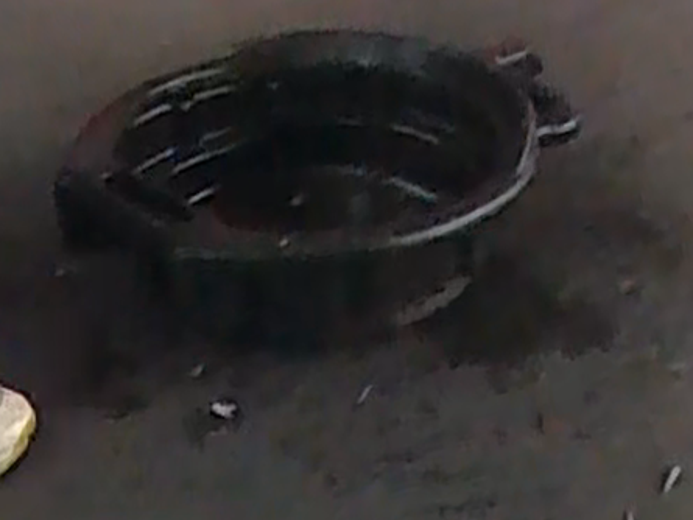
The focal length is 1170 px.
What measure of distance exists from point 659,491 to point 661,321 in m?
0.219

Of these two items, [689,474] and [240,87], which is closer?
[689,474]

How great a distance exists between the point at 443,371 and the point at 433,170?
33.7 cm

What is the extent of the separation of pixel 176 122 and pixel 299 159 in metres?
0.150

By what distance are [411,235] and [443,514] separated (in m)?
0.230

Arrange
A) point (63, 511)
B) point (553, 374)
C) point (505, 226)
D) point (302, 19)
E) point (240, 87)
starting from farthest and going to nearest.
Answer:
point (302, 19)
point (240, 87)
point (505, 226)
point (553, 374)
point (63, 511)

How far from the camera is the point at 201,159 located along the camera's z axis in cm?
133.4

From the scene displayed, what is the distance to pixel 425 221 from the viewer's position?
101.0 cm

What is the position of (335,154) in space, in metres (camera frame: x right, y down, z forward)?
(-0.013, -0.123, 1.355)

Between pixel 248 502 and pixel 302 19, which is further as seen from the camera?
pixel 302 19

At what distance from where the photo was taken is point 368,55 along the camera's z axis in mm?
1325

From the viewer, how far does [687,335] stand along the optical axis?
3.525ft

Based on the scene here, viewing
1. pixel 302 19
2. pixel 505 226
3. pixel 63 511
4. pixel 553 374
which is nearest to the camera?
pixel 63 511

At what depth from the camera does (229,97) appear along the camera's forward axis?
1.315 metres

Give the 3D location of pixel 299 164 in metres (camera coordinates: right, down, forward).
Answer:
(-0.055, -0.112, 1.357)

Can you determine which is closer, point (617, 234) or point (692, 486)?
point (692, 486)

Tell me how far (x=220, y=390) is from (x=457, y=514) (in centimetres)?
24.0

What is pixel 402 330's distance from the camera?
3.639 ft

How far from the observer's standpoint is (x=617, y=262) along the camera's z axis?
1208mm

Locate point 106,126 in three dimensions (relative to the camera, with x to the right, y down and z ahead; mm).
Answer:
(-266, -148, 1280)

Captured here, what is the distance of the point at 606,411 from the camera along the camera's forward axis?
0.994 metres

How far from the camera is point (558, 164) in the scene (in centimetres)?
126.1

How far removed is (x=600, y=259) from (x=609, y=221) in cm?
4.8
